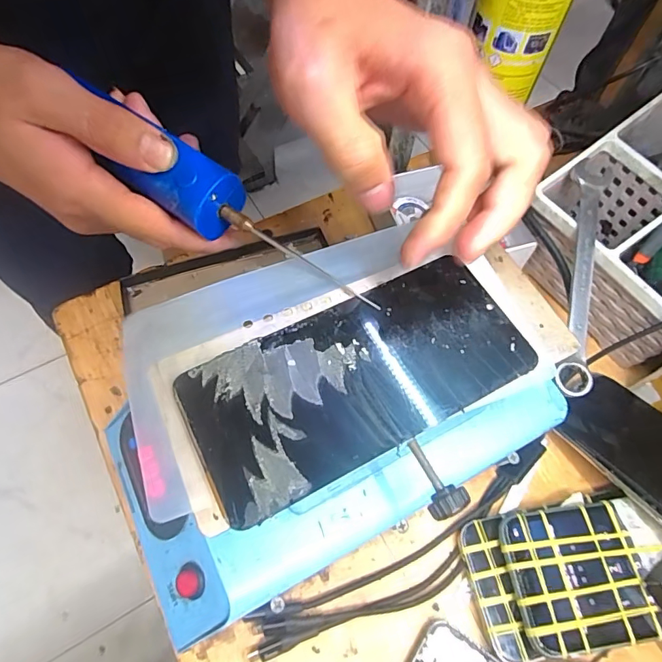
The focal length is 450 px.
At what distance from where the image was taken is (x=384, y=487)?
23.5cm

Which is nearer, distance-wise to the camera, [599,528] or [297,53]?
[297,53]

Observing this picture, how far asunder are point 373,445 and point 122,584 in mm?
905

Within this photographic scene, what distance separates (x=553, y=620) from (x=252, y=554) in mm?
177

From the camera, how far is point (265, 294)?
8.93 inches

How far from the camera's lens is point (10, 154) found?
214mm

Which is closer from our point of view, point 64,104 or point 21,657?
point 64,104

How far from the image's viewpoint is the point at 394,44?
6.76 inches

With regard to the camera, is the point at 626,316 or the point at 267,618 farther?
the point at 626,316

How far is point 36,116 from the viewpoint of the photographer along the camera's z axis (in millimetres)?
204

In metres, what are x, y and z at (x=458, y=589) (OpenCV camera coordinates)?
(0.080, 0.162, 0.286)

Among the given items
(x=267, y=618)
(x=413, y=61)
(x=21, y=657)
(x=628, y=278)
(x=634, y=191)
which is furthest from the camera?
(x=21, y=657)

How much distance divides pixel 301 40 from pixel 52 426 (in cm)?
107.3

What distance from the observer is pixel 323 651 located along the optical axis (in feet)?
0.881

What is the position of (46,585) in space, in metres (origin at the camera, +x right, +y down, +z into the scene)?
(-0.532, 0.475, 0.848)

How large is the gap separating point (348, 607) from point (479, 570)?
8.4 centimetres

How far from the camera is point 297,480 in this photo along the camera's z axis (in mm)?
183

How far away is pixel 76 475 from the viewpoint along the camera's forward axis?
0.958m

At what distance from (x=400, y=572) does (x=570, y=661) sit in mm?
103

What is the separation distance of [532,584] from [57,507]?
0.967 meters

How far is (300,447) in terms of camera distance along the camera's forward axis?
189 mm

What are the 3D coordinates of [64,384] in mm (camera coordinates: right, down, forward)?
(-610, 122, 1040)

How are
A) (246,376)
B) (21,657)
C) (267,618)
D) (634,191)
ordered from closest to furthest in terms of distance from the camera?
(246,376) < (267,618) < (634,191) < (21,657)
